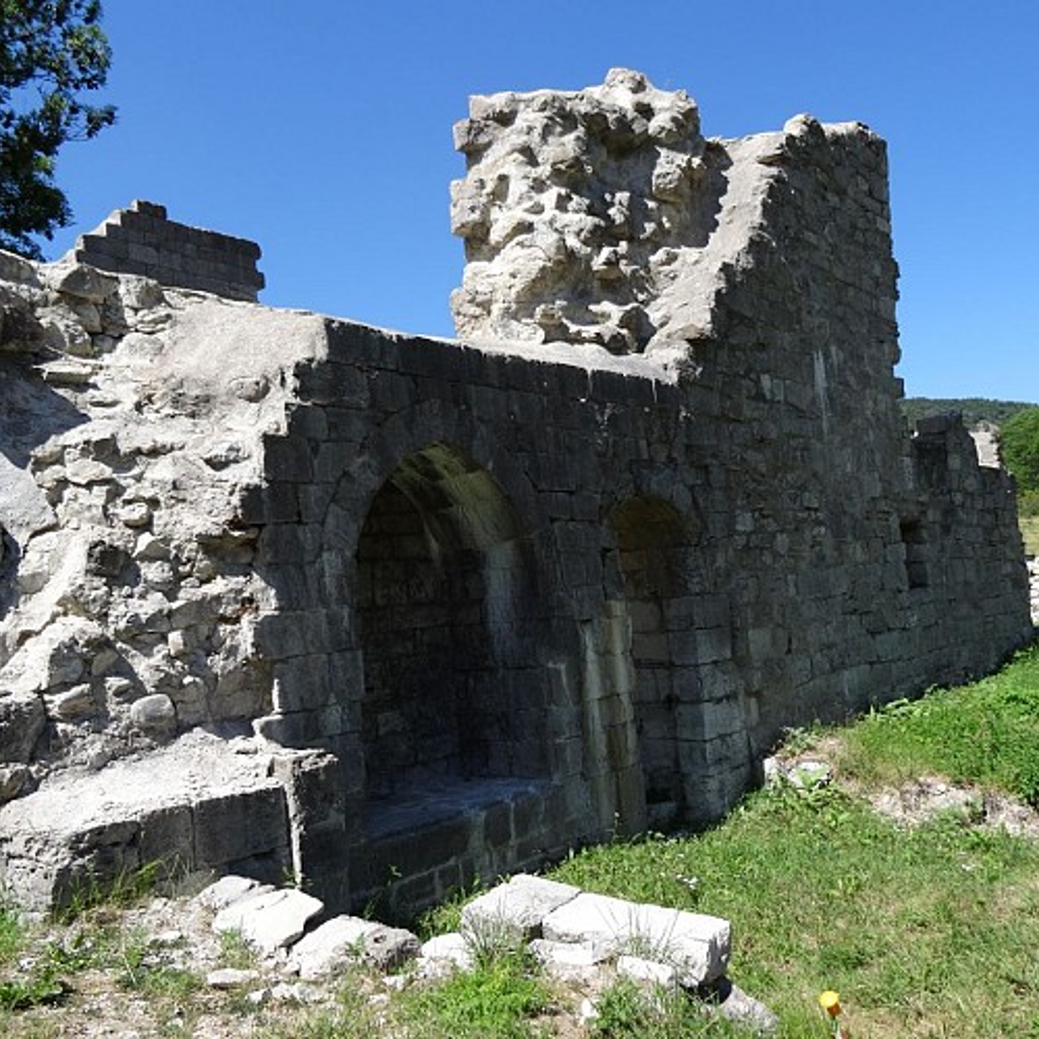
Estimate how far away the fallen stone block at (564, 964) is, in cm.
433.2
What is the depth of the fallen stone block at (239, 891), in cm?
468.8
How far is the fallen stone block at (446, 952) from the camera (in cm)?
438.7
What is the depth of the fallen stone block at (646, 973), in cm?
410.5
